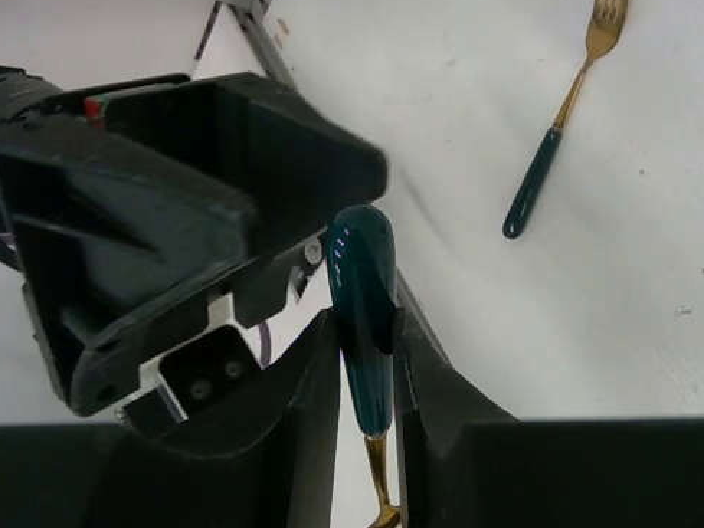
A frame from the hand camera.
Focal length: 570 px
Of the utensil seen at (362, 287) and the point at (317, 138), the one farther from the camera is the point at (317, 138).
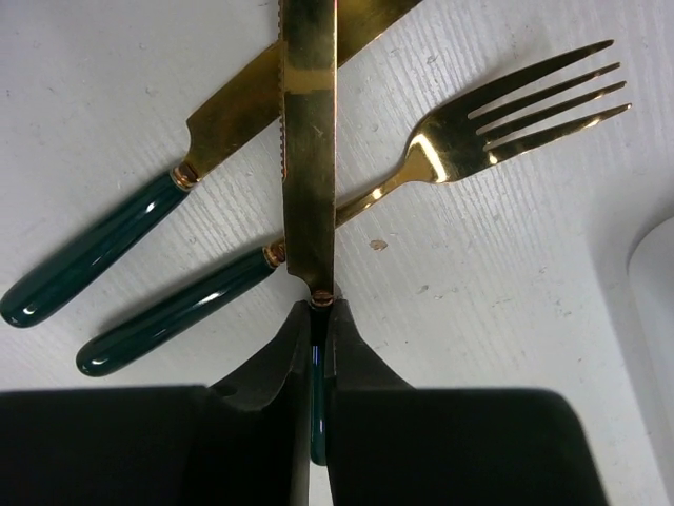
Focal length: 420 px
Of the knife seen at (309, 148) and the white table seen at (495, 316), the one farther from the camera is the white table.
